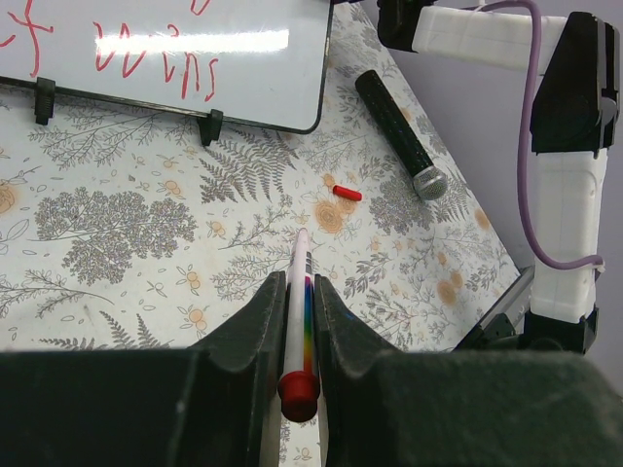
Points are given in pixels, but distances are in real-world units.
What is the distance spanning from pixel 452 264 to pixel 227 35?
44.7 cm

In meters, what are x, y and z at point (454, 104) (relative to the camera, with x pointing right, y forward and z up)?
(0.293, 0.739, 0.258)

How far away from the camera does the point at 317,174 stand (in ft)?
1.650

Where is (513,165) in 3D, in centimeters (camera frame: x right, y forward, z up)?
(38.8, 70.0, 13.2)

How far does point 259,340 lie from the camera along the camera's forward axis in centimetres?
8.3

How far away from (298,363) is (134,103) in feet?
1.143

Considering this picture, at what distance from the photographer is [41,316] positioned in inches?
11.02

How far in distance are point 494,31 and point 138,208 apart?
0.428m

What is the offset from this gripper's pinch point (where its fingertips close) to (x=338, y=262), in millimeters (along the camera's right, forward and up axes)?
(43, 314, -12)

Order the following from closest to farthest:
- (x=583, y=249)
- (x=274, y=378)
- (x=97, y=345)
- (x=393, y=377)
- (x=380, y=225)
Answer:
1. (x=393, y=377)
2. (x=274, y=378)
3. (x=97, y=345)
4. (x=583, y=249)
5. (x=380, y=225)

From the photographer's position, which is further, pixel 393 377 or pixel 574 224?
pixel 574 224

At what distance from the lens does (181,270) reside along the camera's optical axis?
352 mm

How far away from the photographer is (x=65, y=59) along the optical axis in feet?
1.059

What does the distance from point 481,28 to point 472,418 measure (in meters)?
0.516

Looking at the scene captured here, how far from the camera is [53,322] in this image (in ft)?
0.926

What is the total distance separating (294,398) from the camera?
8.6 centimetres

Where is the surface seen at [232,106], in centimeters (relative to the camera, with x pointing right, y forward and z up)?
(-7.8, 41.3, 14.2)

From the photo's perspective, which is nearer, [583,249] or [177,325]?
[177,325]

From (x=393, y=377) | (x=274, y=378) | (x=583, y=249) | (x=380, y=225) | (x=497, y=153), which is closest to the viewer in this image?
(x=393, y=377)

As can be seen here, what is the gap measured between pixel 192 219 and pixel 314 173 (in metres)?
0.186

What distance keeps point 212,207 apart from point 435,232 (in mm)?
366

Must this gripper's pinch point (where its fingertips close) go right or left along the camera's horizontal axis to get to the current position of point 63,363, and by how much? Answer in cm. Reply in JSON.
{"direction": "left", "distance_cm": 2.0}

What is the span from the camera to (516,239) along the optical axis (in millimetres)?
738

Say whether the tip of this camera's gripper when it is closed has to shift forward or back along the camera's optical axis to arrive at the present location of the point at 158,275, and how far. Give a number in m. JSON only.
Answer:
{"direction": "forward", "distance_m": 0.189}

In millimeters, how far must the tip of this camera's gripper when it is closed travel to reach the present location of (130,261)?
235

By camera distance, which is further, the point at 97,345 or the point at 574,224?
the point at 574,224

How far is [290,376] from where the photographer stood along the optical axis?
9.1 centimetres
